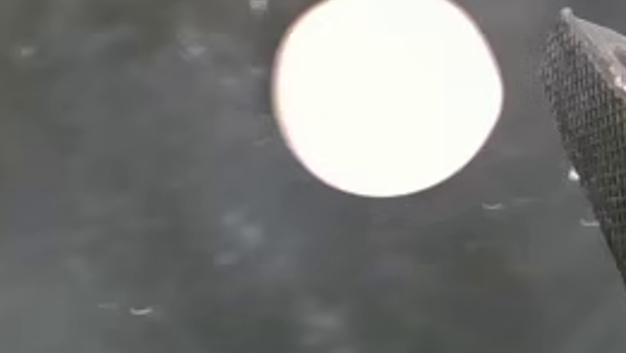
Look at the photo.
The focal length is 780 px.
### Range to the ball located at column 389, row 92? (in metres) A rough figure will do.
0.24 metres from the camera.

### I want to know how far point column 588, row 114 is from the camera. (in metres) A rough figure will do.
Somewhere near 0.11 metres.

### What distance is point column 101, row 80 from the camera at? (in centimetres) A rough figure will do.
The camera is 24 centimetres from point column 101, row 80.

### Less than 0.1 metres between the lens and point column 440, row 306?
No.

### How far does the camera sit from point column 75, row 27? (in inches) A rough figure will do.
Point column 75, row 27 sits about 9 inches away.

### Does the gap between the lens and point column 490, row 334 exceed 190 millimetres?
Yes.

